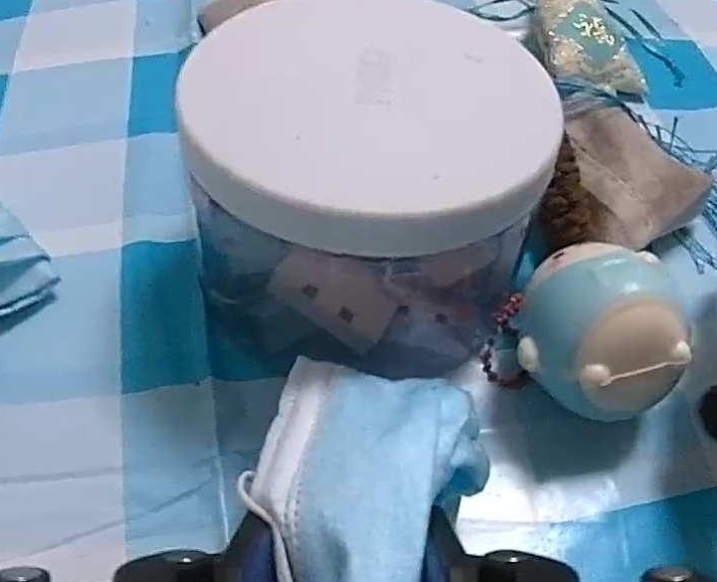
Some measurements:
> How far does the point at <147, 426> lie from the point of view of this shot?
roughly 194 mm
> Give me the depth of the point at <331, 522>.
roughly 120 mm
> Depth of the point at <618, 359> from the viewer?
roughly 174 mm
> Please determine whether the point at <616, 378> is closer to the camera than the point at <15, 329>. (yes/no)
yes
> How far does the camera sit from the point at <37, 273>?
roughly 213 mm
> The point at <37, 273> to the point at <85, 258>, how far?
roughly 19 mm
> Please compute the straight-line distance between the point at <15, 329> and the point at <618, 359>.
roughly 171 mm
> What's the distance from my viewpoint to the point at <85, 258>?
roughly 229 mm
